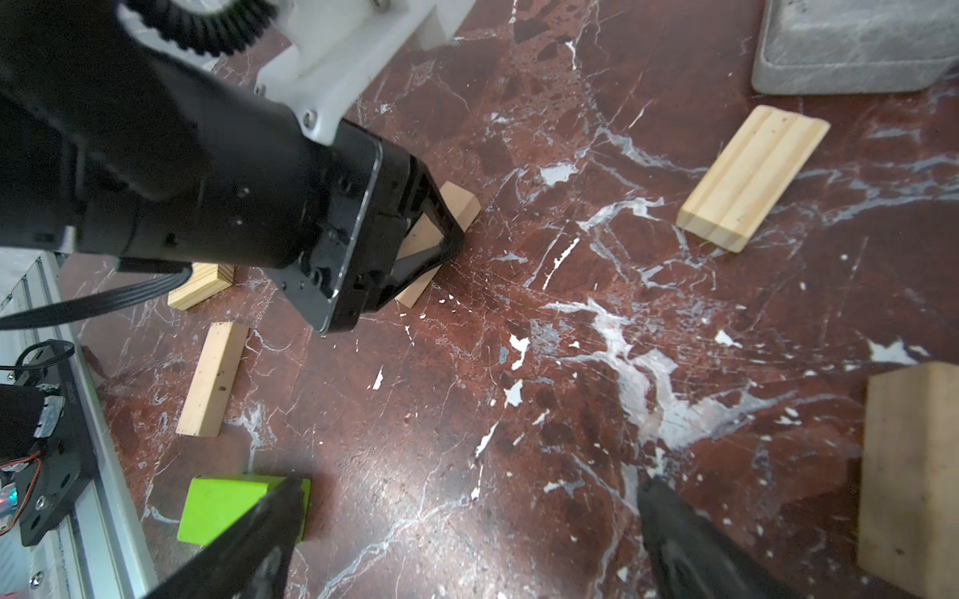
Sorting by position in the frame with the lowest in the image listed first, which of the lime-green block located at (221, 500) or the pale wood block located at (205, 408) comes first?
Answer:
The lime-green block.
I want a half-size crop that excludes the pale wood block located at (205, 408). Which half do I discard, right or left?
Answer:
Left.
